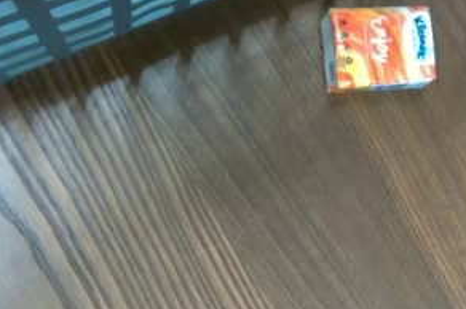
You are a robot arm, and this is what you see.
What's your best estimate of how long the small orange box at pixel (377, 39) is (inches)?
3.0

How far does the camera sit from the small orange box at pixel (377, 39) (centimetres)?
34.5

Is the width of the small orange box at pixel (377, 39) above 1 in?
Yes.

